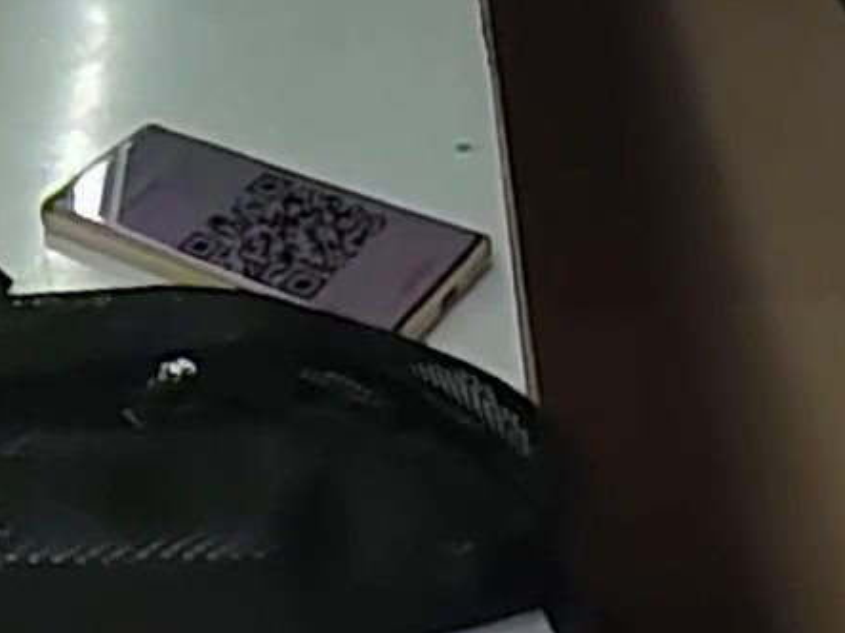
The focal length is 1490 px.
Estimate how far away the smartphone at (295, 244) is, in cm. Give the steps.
Opposite edges: (73, 175), (466, 292)
Actual size across the line of sight ≈ 16.0 cm
Apparent size = √((466 − 73)² + (292 − 175)²) = 410 px
Distance = focal length × actual size ÷ apparent size = 1490 × 16.0 ÷ 410 = 58.1 cm
